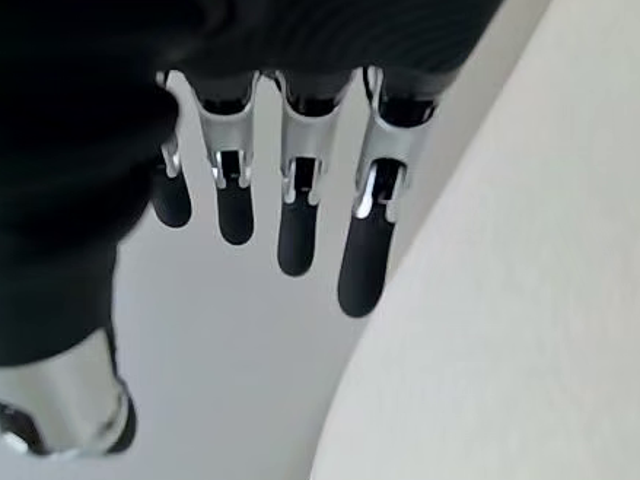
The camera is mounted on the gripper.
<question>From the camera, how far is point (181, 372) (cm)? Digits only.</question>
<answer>48.5</answer>
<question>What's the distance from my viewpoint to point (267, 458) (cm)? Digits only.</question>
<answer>49.7</answer>
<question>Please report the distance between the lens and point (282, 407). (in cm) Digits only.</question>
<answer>51.4</answer>
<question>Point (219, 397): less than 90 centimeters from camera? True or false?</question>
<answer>True.</answer>
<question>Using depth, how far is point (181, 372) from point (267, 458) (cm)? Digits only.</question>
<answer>13.9</answer>
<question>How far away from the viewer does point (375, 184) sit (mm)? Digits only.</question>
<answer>158</answer>
